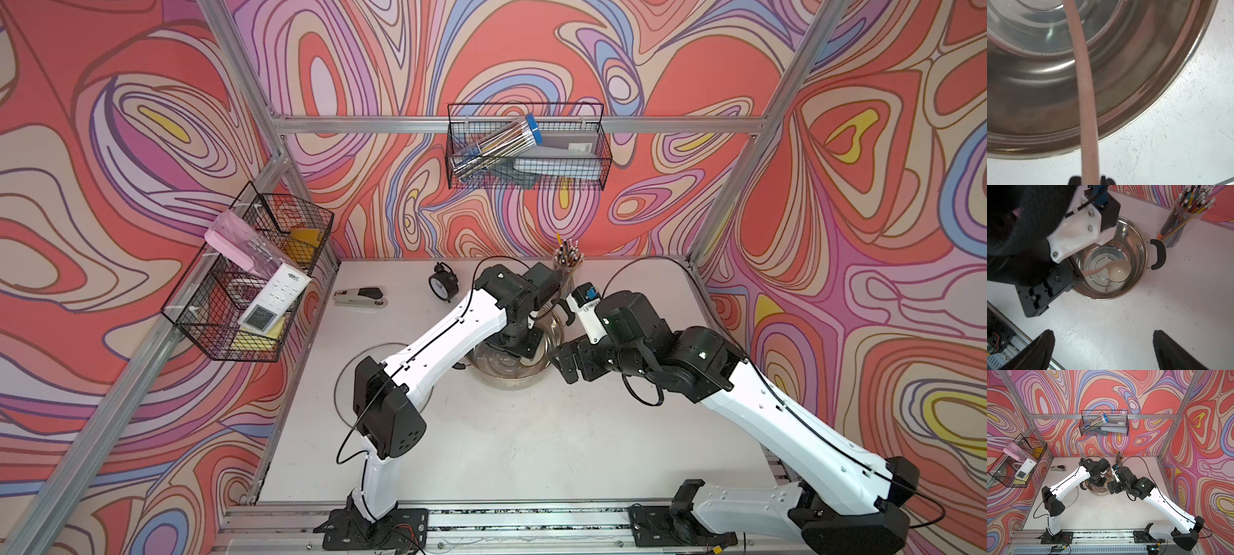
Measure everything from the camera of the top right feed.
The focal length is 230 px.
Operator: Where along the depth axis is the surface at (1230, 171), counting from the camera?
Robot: 36.0 cm
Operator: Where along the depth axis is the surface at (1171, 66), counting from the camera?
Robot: 16.7 cm
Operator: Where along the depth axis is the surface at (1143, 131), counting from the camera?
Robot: 32.4 cm
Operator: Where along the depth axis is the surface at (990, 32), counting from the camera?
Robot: 24.6 cm
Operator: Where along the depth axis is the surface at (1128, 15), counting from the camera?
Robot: 24.9 cm
